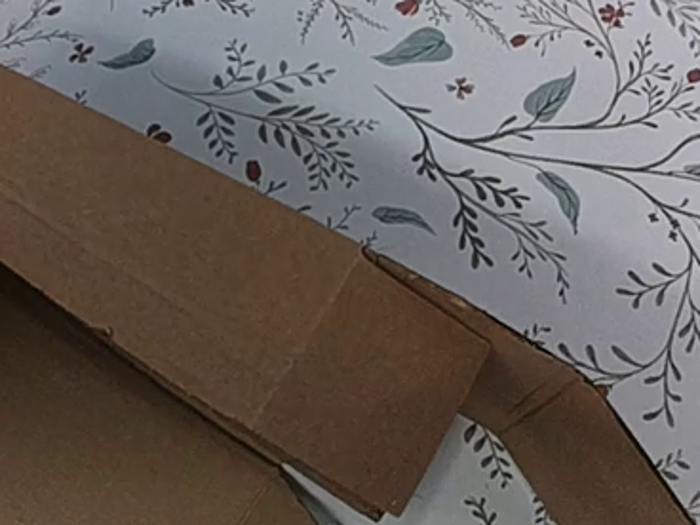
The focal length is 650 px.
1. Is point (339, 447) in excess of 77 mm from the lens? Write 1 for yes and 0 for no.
1
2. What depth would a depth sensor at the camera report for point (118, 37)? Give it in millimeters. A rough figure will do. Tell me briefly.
The depth of point (118, 37) is 283 mm.
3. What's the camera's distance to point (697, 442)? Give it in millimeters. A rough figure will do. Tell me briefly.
Along the camera's viewing axis, point (697, 442) is 214 mm out.
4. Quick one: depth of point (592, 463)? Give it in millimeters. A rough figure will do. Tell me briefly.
The depth of point (592, 463) is 177 mm.
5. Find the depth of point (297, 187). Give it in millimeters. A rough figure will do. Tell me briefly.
Point (297, 187) appears at a camera distance of 253 mm.
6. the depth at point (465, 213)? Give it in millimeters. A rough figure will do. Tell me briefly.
Measured from the camera, point (465, 213) is 246 mm away.
